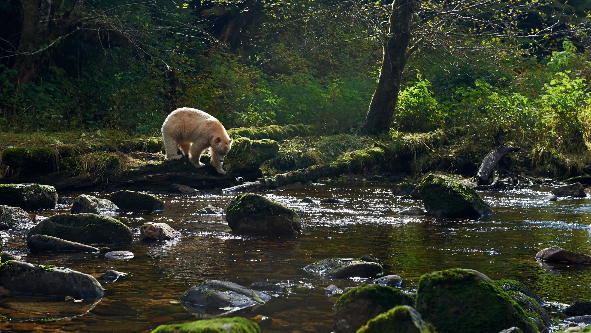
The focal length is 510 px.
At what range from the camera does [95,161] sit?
10.1 meters

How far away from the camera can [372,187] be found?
12648 mm

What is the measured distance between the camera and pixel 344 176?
49.6 feet

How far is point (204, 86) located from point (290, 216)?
1283 centimetres

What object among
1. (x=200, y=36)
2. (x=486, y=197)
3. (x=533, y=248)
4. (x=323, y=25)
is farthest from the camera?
(x=200, y=36)

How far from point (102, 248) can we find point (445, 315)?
361 cm

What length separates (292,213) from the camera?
633 cm

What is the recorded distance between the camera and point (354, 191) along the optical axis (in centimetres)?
1168

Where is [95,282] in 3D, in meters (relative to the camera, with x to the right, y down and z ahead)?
(-1.45, 0.84, 3.71)

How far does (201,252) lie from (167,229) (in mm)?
970

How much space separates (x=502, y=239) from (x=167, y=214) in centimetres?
463

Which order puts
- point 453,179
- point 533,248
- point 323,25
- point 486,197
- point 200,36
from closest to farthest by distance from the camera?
point 533,248, point 486,197, point 453,179, point 323,25, point 200,36

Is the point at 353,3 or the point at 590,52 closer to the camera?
the point at 353,3

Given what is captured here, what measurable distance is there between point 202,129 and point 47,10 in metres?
7.29

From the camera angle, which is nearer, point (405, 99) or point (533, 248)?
point (533, 248)

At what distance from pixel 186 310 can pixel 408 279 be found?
185 centimetres

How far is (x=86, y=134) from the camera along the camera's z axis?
41.8 ft

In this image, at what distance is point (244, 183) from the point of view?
11250mm

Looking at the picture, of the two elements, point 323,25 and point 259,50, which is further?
point 259,50

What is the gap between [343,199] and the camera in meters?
10.1

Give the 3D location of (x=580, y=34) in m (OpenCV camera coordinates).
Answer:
(12.97, -6.01, 23.33)

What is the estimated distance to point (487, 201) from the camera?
9938 millimetres

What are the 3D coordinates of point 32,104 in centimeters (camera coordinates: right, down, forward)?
(-706, -167, 1375)
